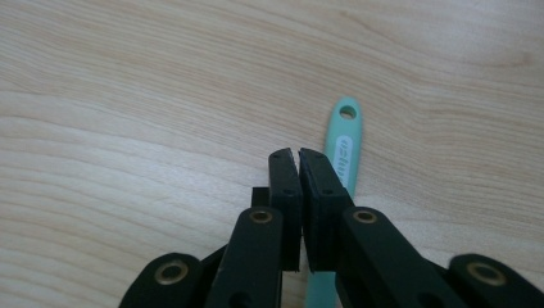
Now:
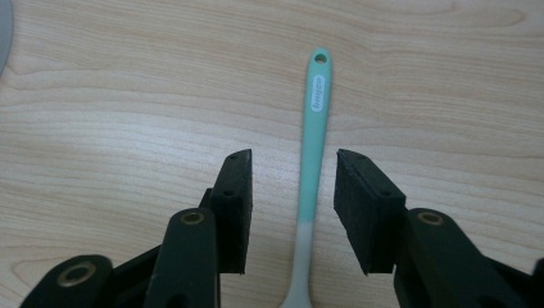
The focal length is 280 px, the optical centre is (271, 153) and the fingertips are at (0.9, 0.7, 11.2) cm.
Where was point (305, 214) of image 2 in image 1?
out of view
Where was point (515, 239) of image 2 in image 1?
out of view
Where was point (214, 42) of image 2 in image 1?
[204, 75]
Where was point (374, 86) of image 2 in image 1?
[419, 158]
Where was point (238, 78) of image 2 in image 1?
[229, 127]
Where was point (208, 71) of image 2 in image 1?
[190, 112]
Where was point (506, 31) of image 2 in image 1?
out of view
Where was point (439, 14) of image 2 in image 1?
[507, 68]
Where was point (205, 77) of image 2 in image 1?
[185, 121]
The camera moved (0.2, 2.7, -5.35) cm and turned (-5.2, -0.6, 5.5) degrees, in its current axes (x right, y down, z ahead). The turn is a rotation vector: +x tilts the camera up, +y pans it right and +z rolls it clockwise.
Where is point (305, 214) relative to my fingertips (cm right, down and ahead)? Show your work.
Same point in image 1: out of view, so can't triangulate
Depth ≈ 15.7 cm
Right of the camera = (x − centre x) × depth / focal length = (305 − 271) × 15.7 / 280 = 1.9 cm
Down from the camera = (y − centre y) × depth / focal length = (214 − 153) × 15.7 / 280 = 3.4 cm
Offset = (right, down, depth) − fingertips = (1.9, 3.4, 15.7) − (0.9, 0.7, 11.2) = (1.0, 2.7, 4.5) cm
Would closing now pinch that exact spot? no
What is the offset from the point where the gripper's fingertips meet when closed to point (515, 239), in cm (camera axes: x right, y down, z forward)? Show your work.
Same point in image 1: out of view, so can't triangulate
Depth ≈ 15.3 cm
Right of the camera ≈ 13.5 cm
Down from the camera ≈ 4.7 cm
Offset = (right, down, depth) − fingertips = (13.5, 4.7, 15.3) − (0.9, 0.7, 11.2) = (12.6, 4.0, 4.1) cm
Would closing now pinch that exact spot? no
